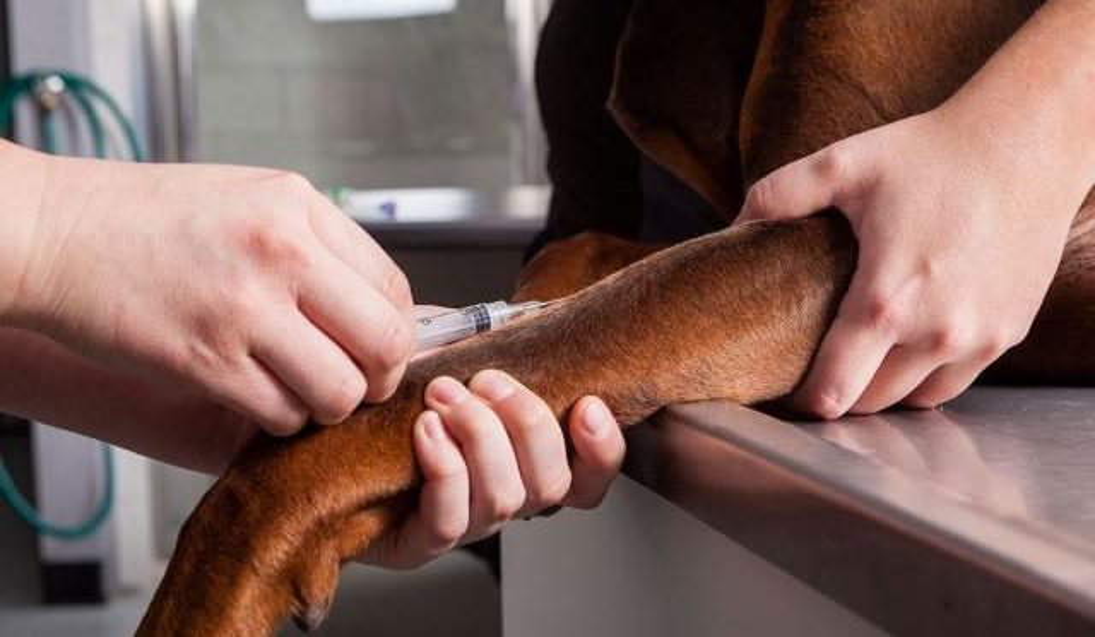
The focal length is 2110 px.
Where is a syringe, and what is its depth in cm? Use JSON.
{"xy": [469, 322], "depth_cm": 55.6}
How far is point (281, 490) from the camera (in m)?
0.493
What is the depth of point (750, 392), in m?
0.525
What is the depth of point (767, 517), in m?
0.433
